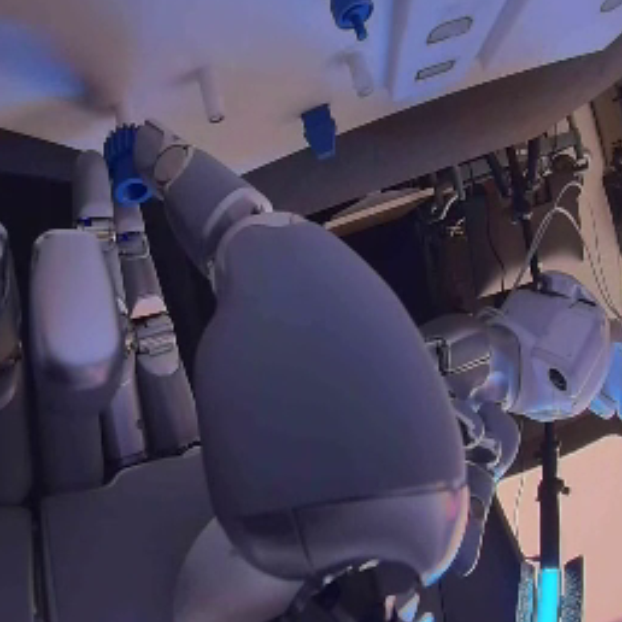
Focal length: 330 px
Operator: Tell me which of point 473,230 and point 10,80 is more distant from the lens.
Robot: point 473,230
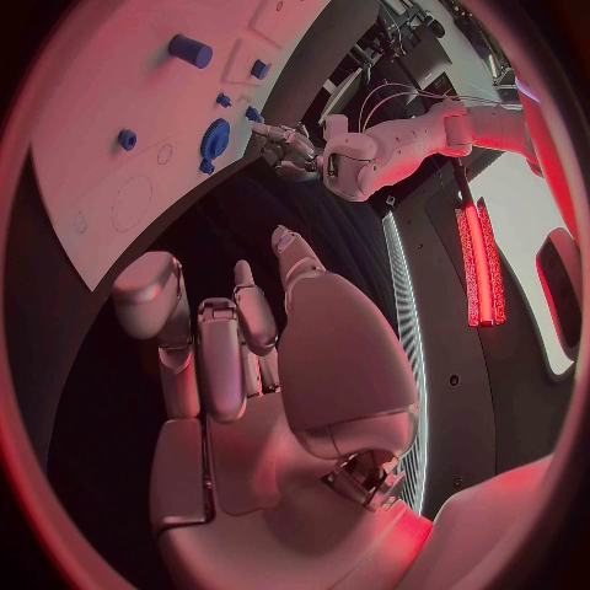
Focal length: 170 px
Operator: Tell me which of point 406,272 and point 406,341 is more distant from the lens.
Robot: point 406,272
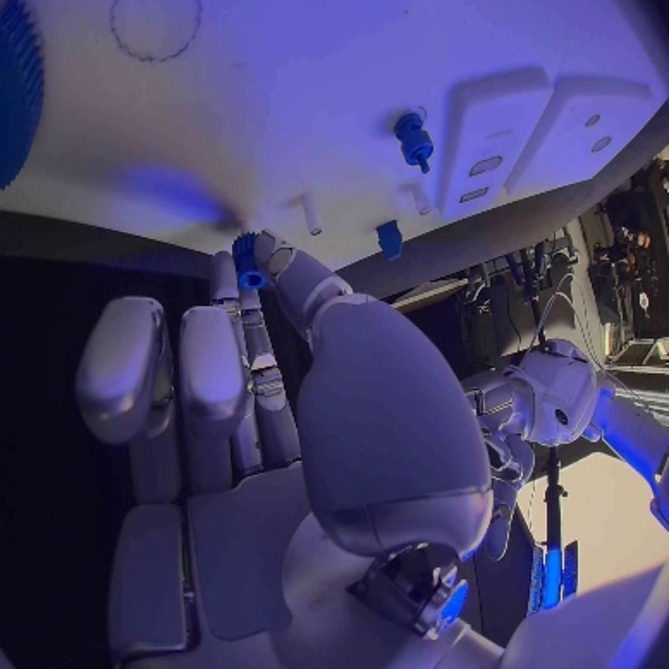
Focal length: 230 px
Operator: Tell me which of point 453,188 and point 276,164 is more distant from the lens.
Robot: point 453,188
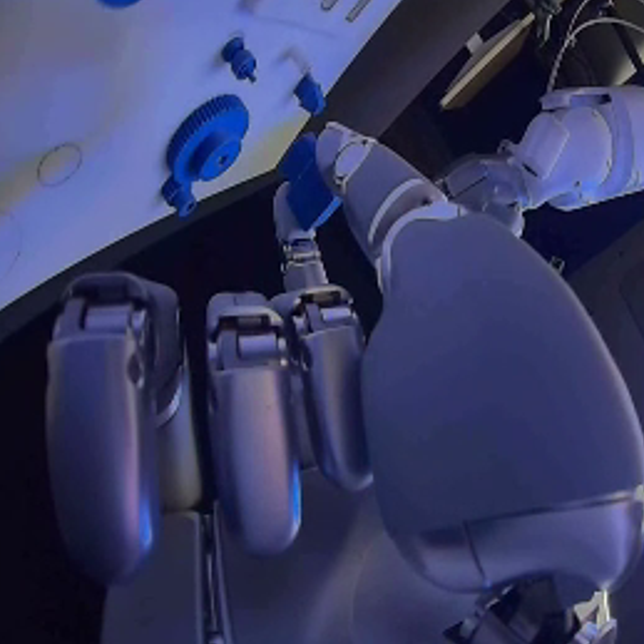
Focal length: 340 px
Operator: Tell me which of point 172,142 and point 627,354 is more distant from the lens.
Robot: point 627,354
